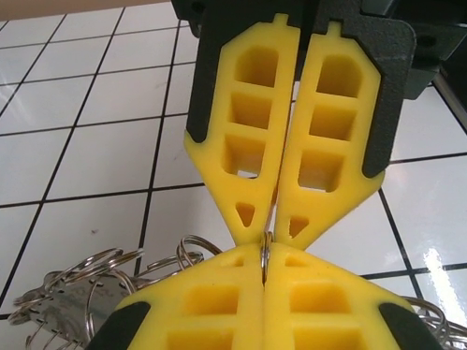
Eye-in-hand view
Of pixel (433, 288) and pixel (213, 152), pixel (213, 152) is higher.
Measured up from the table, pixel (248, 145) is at 19.2cm.
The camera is 26.4cm above the table.
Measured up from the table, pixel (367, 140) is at 19.4cm.
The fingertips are 17.4cm off the table.
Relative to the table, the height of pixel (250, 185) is 18.7cm.
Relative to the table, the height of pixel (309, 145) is 19.4cm.
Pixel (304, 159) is 19.0cm above the table.
